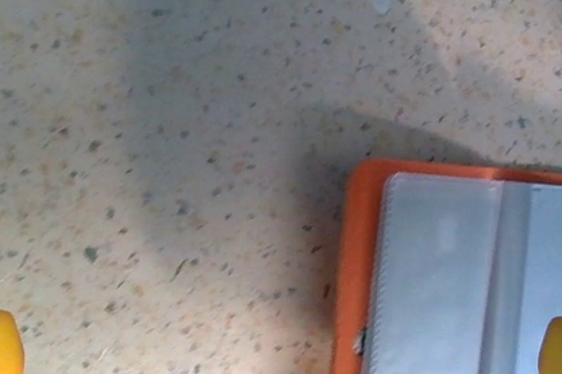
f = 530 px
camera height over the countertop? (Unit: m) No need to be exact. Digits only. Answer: 0.15
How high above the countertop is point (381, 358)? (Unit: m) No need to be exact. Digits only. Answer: 0.03
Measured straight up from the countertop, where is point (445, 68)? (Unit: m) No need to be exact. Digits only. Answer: 0.00
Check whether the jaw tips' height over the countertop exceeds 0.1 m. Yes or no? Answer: No
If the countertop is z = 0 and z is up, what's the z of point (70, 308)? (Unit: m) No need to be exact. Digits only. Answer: 0.00
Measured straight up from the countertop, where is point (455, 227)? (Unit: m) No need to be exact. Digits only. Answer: 0.02
